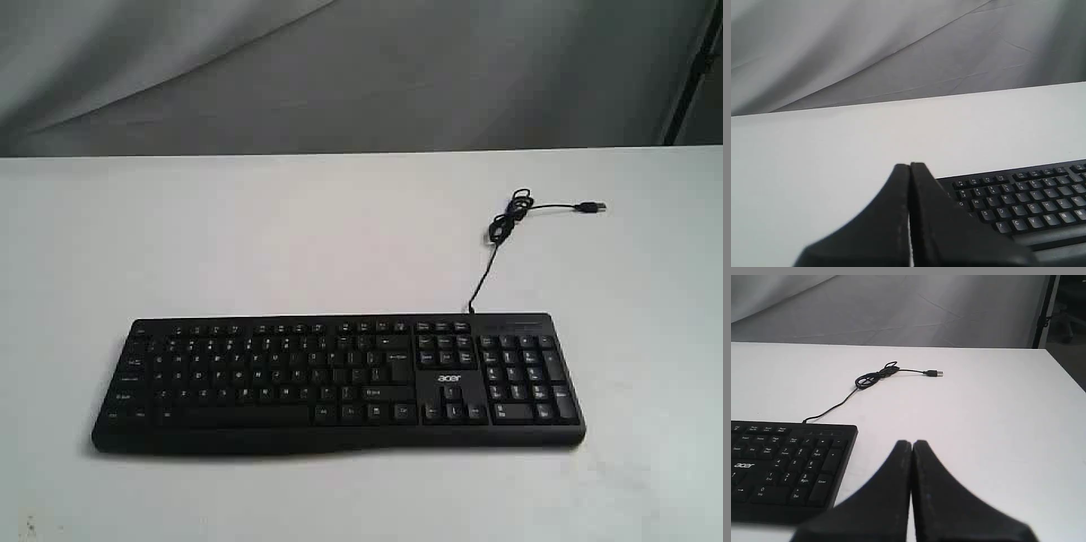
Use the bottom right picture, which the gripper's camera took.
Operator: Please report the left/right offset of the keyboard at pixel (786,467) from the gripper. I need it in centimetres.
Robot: Probably 13.4 cm to the left.
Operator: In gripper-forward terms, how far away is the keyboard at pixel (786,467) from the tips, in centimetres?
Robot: About 16.0 cm along the axis.
